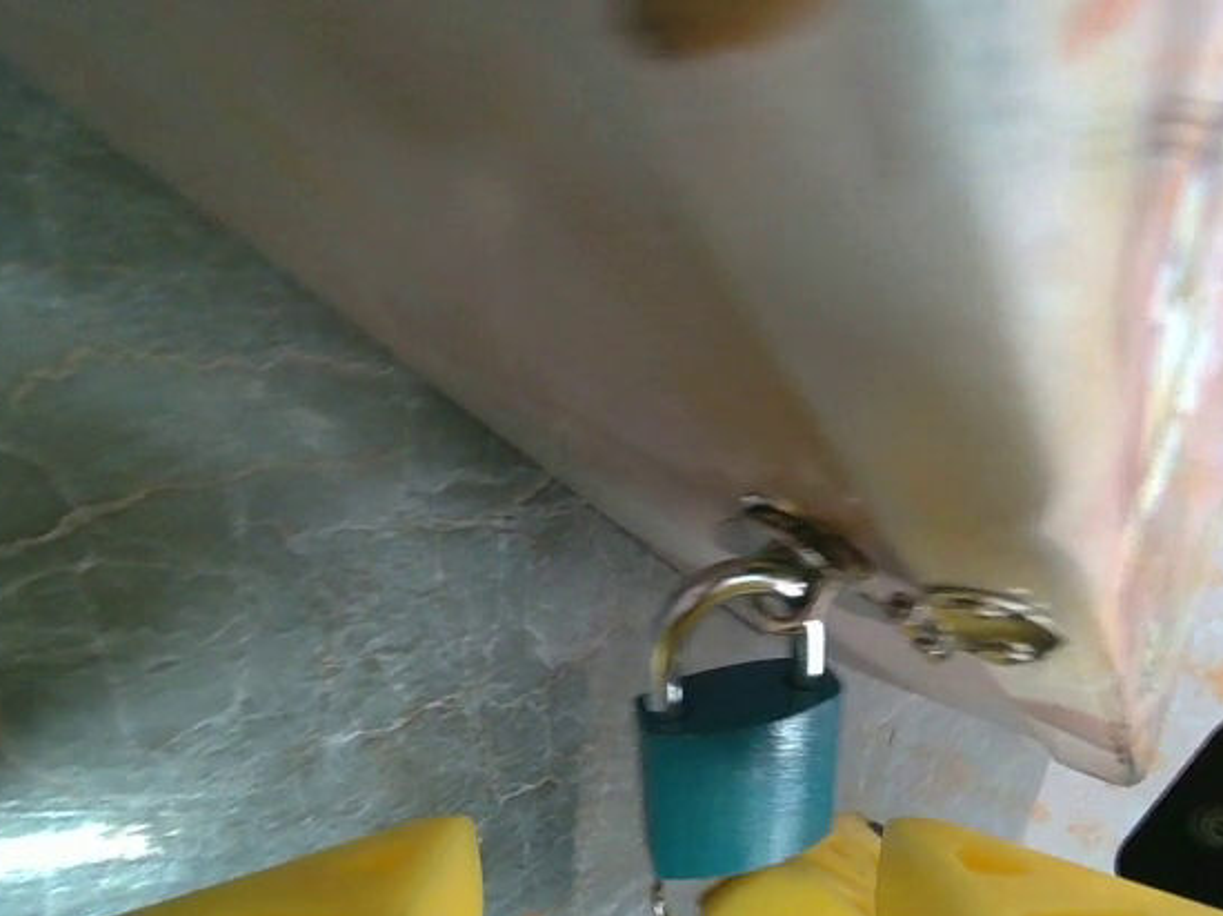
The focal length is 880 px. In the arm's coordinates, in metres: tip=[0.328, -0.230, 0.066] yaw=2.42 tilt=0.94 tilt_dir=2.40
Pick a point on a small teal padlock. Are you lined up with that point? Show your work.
Small teal padlock: pixel (739, 768)
Going straight down, the gripper lands at: (369, 683)
Offset right in the image ≈ 0.015 m
Offset up in the image ≈ 0.001 m
Image right, in the arm's axes = (cos(yaw), sin(yaw)) = (cos(2.42), sin(2.42)) = (-0.751, 0.661)
Image up, in the arm's axes = (-sin(yaw), cos(yaw)) = (-0.661, -0.751)
Move = offset right · image right + offset up · image up = 0.015 · (-0.751, 0.661) + 0.001 · (-0.661, -0.751) = (-0.012, 0.009) m
Goal = tip + move = (0.328, -0.230) + (-0.012, 0.009) = (0.316, -0.221) m
Length of the move = √((-0.012)² + 0.009²) = 0.015 m
Lined up (within 0.02 m)? 0.015 < 0.02, so yes
